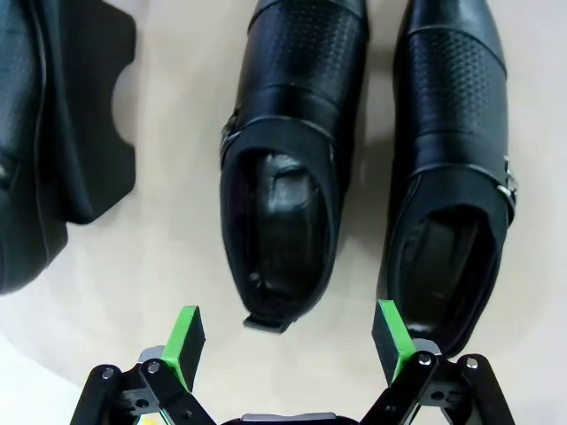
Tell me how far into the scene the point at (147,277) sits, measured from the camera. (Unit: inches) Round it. Maybe 12 in.
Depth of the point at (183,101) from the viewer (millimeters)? Maybe 253 mm.
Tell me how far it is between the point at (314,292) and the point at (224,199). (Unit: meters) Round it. Straight line: 0.07 m.
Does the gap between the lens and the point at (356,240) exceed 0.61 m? no
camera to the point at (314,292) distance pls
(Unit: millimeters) Around 177 mm.
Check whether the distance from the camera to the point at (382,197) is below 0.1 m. no
